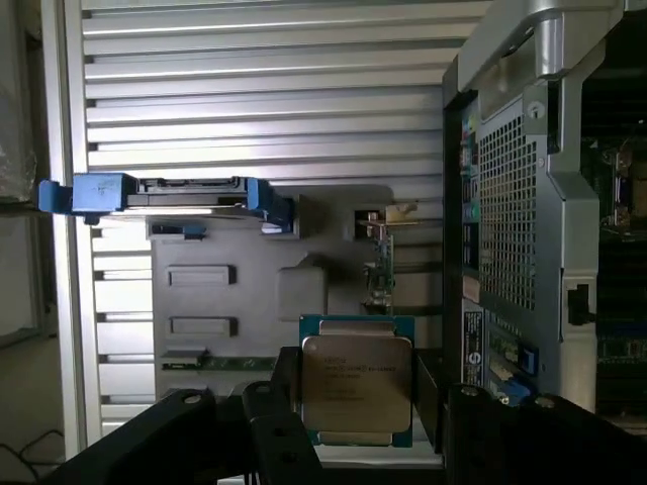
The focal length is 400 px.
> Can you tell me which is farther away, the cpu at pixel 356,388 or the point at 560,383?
the point at 560,383
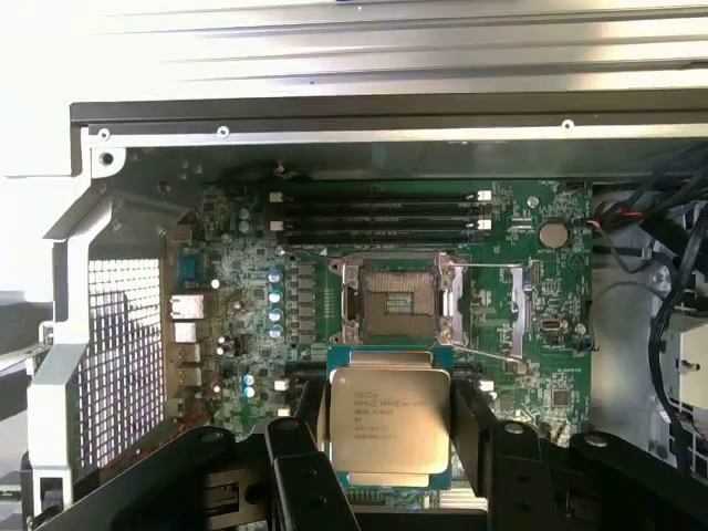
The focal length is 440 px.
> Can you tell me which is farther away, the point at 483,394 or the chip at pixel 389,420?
the point at 483,394
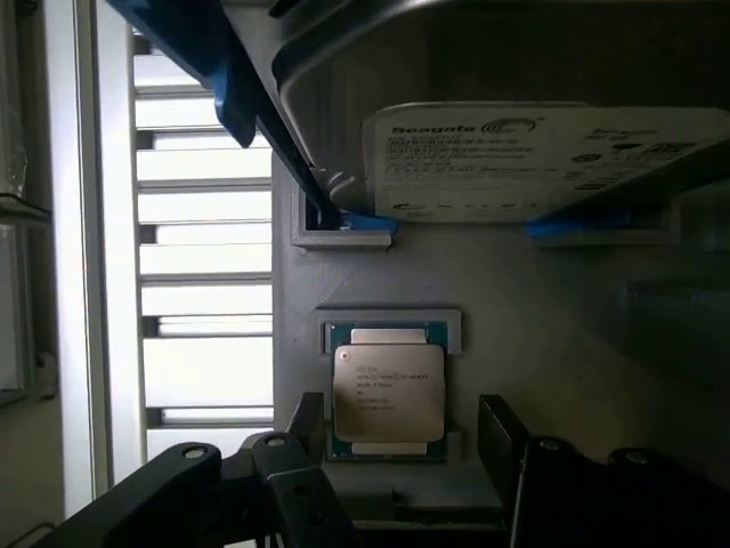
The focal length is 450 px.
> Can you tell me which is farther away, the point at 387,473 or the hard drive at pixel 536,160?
the point at 387,473
